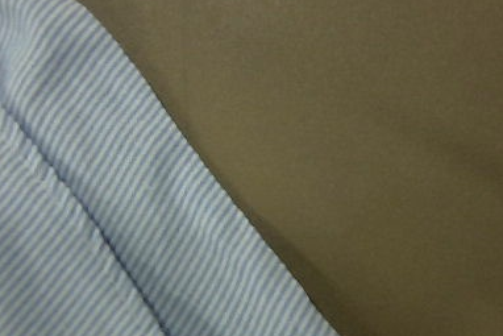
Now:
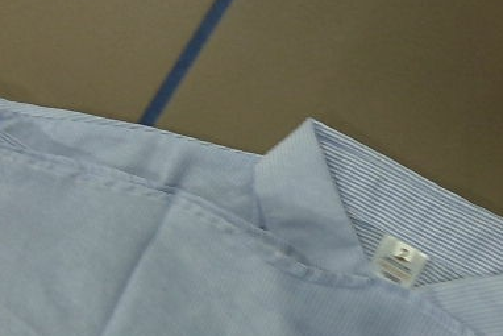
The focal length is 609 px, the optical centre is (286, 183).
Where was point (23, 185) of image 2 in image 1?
out of view
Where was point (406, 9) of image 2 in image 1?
out of view
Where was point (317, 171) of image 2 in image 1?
out of view
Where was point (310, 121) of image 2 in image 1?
out of view
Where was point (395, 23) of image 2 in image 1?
out of view
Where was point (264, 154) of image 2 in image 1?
out of view
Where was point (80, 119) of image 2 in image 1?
out of view
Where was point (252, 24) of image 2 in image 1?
out of view
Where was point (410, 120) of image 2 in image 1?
out of view
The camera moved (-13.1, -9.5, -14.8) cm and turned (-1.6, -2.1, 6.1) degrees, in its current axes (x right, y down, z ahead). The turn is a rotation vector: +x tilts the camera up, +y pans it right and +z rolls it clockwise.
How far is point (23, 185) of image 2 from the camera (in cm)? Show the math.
Same point in image 1: out of view, so can't triangulate
Depth by eye ≈ 38.6 cm
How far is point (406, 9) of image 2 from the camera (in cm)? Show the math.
Same point in image 1: out of view, so can't triangulate
Depth by eye ≈ 34.4 cm
